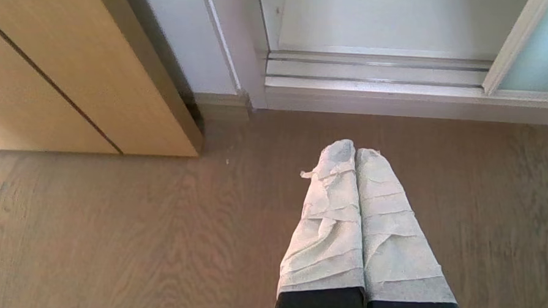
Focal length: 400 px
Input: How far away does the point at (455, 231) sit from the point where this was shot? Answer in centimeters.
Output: 70.8 centimeters
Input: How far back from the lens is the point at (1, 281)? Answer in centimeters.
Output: 77.3 centimeters
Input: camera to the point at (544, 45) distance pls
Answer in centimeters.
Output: 62.6 centimeters
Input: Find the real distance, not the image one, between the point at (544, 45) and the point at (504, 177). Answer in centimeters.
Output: 25.7 centimeters
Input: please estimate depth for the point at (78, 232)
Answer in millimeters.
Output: 797 millimeters
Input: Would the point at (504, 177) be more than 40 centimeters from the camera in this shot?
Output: yes
